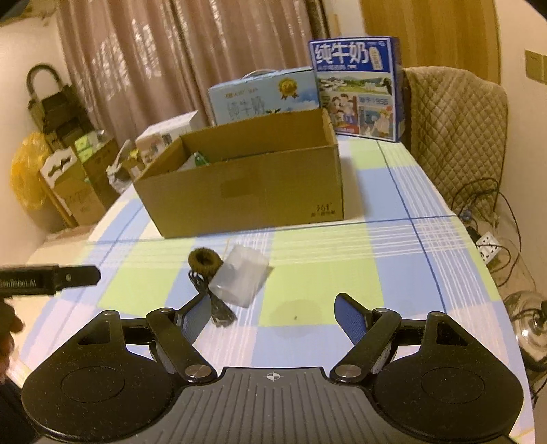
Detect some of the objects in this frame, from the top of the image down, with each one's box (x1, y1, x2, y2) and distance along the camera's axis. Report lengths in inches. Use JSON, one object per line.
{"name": "blue milk carton box", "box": [309, 37, 405, 142], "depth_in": 20.5}
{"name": "blue milk carton box", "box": [208, 67, 320, 125], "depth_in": 22.5}
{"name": "beige quilted chair cover", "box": [405, 67, 507, 219], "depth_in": 22.2}
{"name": "brown cardboard box", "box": [135, 109, 343, 238], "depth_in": 13.7}
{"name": "white box", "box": [135, 111, 207, 164], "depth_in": 25.1}
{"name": "brown cardboard box", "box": [41, 148, 119, 225], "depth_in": 43.0}
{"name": "black cable bundle", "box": [451, 178, 522, 288], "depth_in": 28.5}
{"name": "white power strip", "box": [476, 232, 501, 264], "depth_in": 21.6}
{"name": "black cable bundle", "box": [188, 248, 237, 327], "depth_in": 13.8}

